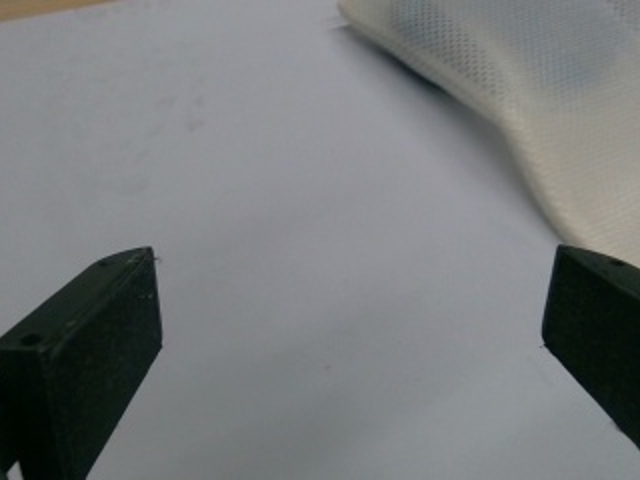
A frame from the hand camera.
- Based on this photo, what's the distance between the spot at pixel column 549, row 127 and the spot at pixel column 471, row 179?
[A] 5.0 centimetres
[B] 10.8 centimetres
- A
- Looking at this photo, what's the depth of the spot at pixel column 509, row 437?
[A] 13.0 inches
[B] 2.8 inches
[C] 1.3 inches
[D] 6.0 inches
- D
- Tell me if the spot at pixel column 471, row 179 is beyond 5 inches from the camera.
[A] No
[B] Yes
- B
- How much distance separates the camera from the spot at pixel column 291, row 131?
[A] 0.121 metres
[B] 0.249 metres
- B
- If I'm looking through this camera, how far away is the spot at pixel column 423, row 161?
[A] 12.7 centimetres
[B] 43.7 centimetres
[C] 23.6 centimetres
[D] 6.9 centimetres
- C
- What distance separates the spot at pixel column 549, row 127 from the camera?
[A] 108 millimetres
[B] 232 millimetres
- B
